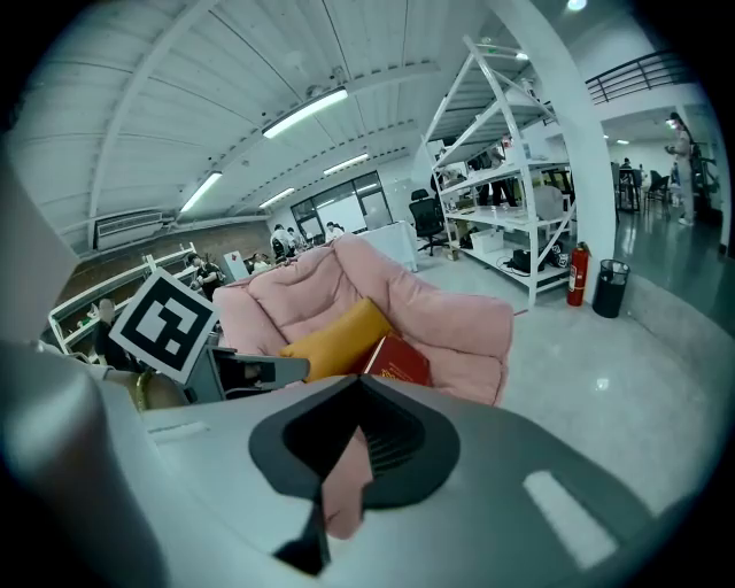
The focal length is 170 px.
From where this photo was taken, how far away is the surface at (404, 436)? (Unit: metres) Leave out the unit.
0.06
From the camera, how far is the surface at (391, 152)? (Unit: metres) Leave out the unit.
4.23
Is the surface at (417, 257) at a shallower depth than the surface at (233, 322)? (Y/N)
N.
